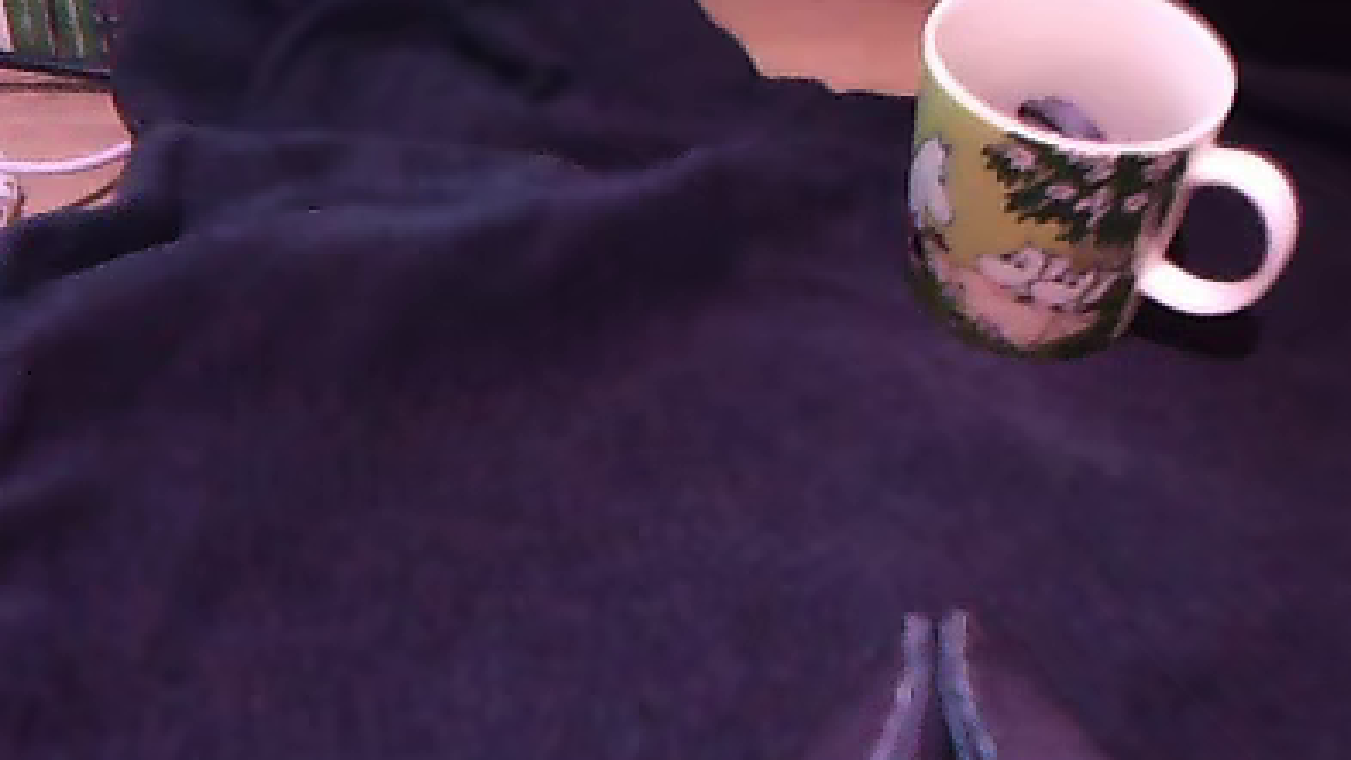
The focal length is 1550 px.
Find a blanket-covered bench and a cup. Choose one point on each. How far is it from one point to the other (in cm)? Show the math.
Blanket-covered bench: pixel (448, 517), depth: about 34.9 cm
Cup: pixel (1060, 163), depth: about 38.3 cm
Gap across the image: about 16.5 cm
Depth gap = 38.3 - 34.9 = 3.4 cm
Distance = sqrt(gap across the image^2 + depth gap^2) = sqrt(16.5^2 + 3.4^2) = 16.8 cm
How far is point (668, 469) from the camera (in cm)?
37.4
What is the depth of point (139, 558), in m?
0.32
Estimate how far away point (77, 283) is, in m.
0.34
